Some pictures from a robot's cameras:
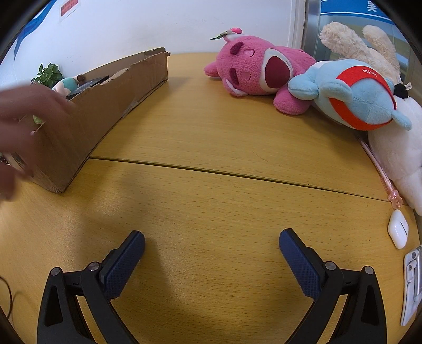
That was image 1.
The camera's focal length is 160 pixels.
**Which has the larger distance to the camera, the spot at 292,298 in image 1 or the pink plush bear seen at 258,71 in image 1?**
the pink plush bear seen at 258,71 in image 1

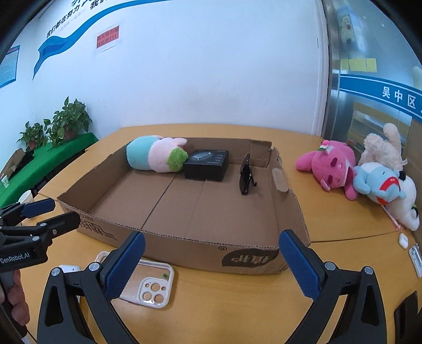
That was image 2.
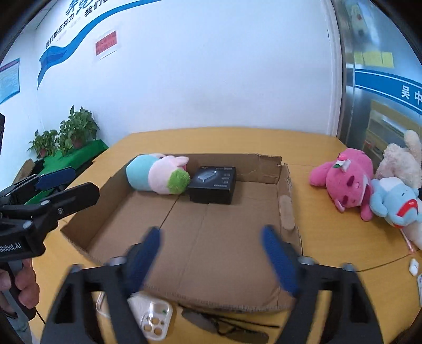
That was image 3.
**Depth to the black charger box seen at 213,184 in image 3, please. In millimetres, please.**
around 370 millimetres

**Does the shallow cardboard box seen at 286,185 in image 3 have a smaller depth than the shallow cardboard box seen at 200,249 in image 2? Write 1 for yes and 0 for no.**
0

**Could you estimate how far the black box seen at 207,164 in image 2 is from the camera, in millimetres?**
around 387 millimetres

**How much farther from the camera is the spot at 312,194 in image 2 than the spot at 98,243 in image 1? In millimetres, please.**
266 millimetres

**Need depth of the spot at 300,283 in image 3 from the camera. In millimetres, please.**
around 60 millimetres

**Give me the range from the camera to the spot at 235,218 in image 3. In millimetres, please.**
around 344 millimetres

